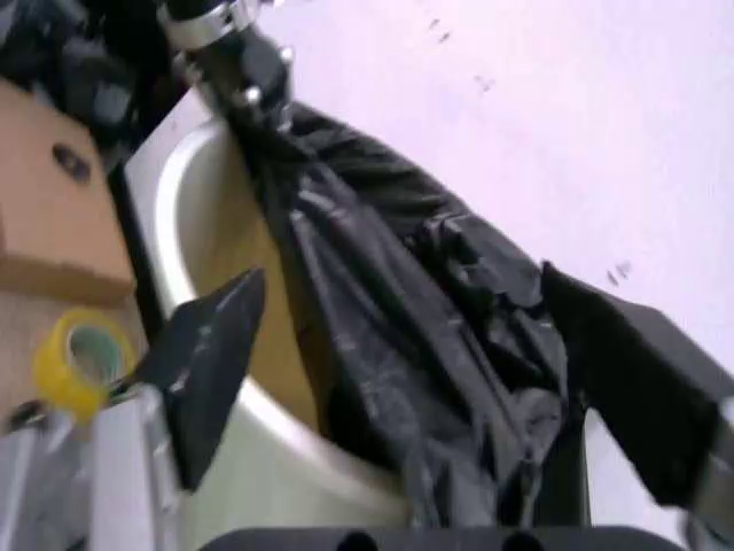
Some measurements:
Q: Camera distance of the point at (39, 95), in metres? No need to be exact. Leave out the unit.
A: 0.67
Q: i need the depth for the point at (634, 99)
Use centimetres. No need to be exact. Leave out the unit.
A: 49
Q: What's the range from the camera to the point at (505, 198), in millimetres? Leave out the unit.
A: 528
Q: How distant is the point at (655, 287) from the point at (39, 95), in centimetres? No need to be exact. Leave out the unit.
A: 100
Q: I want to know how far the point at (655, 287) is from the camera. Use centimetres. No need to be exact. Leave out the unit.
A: 45
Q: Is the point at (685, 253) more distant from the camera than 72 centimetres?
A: no
